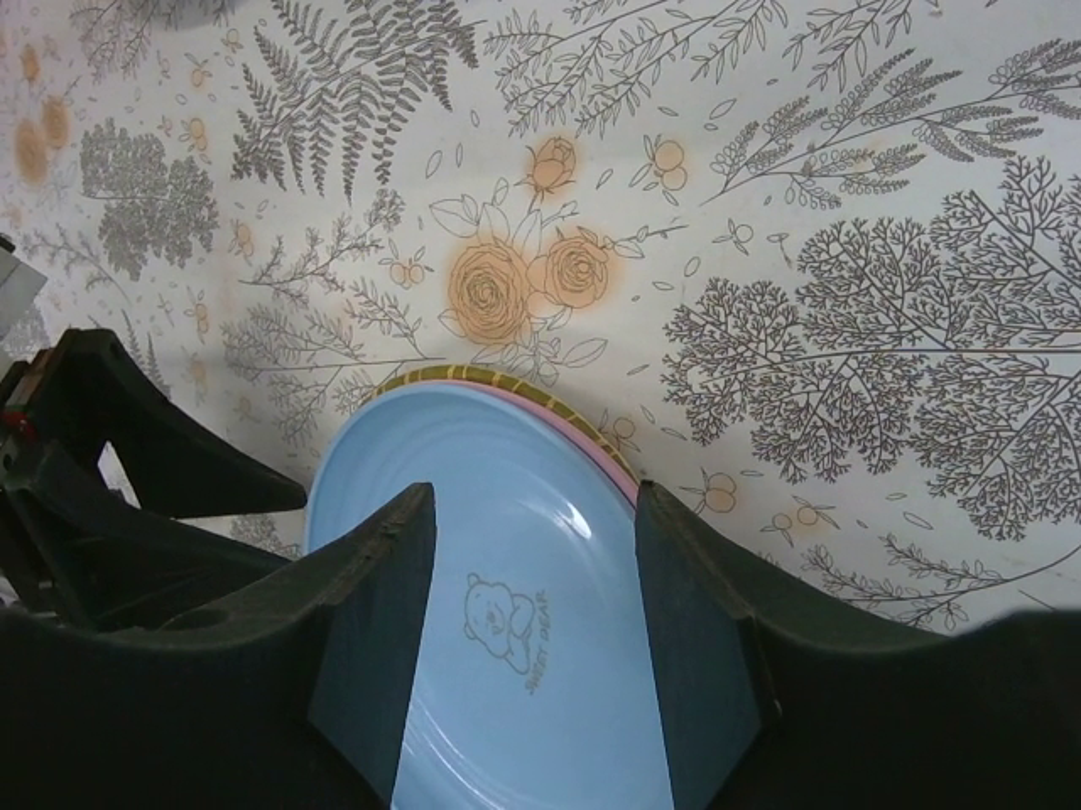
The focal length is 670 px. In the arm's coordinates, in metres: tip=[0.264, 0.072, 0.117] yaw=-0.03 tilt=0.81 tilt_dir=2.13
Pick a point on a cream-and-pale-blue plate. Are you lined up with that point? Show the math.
Cream-and-pale-blue plate: at (534, 716)
Going straight down, the gripper lands at: (688, 409)
Gap right in the image: about -0.045 m
Gap up in the image: about -0.122 m
Image right, in the arm's axes = (cos(yaw), sin(yaw)) = (cos(-0.03), sin(-0.03)) = (1.000, -0.030)
Image up, in the arm's axes = (-sin(yaw), cos(yaw)) = (0.030, 1.000)
Move = gap right * image right + gap up * image up = -0.045 * (1.000, -0.030) + (-0.122) * (0.030, 1.000) = (-0.049, -0.121) m
Goal = tip + move = (0.264, 0.072) + (-0.049, -0.121) = (0.215, -0.049) m
Length of the move = sqrt((-0.049)^2 + (-0.121)^2) = 0.131 m
Lined up (within 0.02 m)? 0.131 >= 0.02, so no
